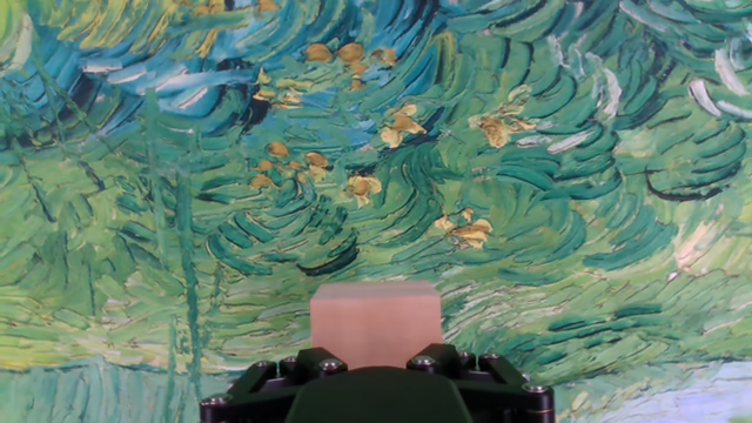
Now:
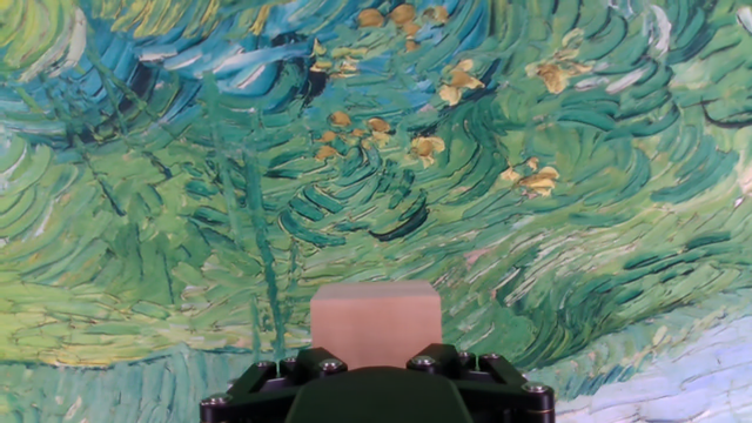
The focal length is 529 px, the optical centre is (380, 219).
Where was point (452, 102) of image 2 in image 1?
[393, 145]
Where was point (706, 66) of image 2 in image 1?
[653, 135]
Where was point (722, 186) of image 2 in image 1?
[657, 258]
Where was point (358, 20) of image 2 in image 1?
[306, 54]
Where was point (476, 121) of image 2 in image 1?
[415, 166]
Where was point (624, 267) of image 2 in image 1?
[549, 328]
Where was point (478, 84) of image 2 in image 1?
[420, 129]
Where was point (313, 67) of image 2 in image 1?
[256, 95]
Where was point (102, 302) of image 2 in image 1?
[25, 305]
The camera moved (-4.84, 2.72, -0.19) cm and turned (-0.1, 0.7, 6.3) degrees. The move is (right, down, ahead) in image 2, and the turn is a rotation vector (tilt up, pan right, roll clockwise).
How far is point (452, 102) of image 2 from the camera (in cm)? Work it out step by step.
Same point in image 1: (393, 145)
Lens distortion: small
Without the rotation = (393, 145) rotated by (0.1, -0.7, -6.3) degrees = (378, 143)
Parallax in x = 378 − 452 = -74 px
Pixels from centre = 378 − 380 = -2 px
Depth = (focal length × move right − pixels from centre × move ahead) ÷ parallax = (529 × (-4.84) − (-2) × (-0.19)) ÷ (-74) = (-2560.36 − 0.38) ÷ (-74) = -2560.74 ÷ (-74) = 34.6 cm
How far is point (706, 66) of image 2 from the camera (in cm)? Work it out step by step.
Same point in image 1: (653, 135)
Lens distortion: small
Without the rotation = (653, 135) rotated by (0.1, -0.7, -6.3) degrees = (634, 106)
Parallax in x = 634 − 706 = -72 px
Pixels from centre = 634 − 380 = 254 px
Depth = (focal length × move right − pixels from centre × move ahead) ÷ parallax = (529 × (-4.84) − 254 × (-0.19)) ÷ (-72) = (-2560.36 − (-48.26)) ÷ (-72) = -2512.1 ÷ (-72) = 34.9 cm
